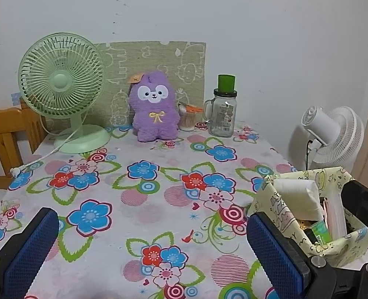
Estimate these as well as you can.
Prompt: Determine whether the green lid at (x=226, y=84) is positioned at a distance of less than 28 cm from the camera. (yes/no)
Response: no

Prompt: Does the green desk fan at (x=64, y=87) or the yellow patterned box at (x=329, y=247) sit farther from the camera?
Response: My answer is the green desk fan.

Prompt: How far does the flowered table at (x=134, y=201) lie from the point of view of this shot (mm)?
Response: I'd say 424 mm.

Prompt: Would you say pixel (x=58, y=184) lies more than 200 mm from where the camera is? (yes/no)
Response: yes

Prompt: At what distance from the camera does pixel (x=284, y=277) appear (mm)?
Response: Close to 75 mm.

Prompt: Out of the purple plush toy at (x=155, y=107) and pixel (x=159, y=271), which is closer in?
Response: Pixel (x=159, y=271) is closest.

